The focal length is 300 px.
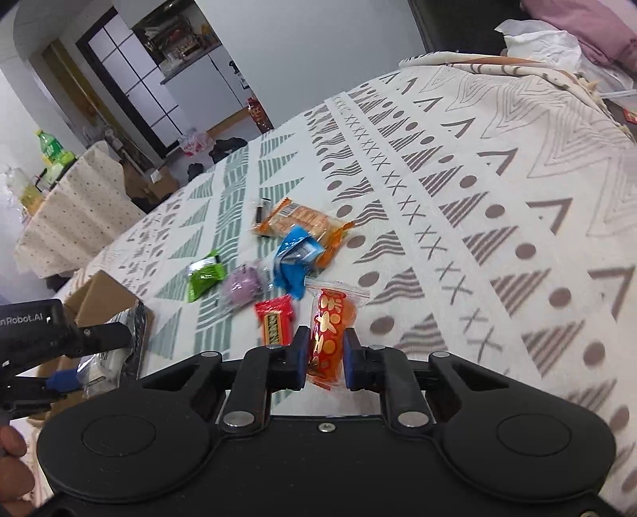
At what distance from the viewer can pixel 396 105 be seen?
15.10 inches

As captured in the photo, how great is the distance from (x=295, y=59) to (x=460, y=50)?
105.3 centimetres

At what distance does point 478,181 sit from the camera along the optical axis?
238 millimetres

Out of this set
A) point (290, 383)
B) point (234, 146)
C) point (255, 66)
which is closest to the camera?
point (290, 383)

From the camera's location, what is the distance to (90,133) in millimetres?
2110

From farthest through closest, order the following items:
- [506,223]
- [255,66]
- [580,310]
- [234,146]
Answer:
[234,146]
[255,66]
[506,223]
[580,310]

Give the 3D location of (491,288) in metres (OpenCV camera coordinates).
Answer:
(0.111, 0.018, 0.178)

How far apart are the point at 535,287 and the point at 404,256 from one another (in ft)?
0.349

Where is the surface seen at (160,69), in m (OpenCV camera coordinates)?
(-1.628, -1.883, 2.108)

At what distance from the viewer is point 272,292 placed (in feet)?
0.885

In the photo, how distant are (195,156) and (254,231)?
2.374m

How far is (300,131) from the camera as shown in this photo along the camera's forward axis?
48.5cm

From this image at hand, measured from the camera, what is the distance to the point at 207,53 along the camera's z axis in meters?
1.906

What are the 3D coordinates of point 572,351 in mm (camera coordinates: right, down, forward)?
(146, 53, 125)

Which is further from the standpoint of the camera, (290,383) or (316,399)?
(316,399)

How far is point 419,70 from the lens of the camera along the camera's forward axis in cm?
41.5

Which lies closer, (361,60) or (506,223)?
(506,223)

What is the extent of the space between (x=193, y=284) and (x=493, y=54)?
24.04 inches

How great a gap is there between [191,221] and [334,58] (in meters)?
1.215

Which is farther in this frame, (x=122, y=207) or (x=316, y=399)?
(x=122, y=207)

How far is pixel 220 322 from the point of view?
276mm

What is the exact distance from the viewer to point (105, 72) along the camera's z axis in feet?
6.578

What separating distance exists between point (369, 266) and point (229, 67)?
260.3cm
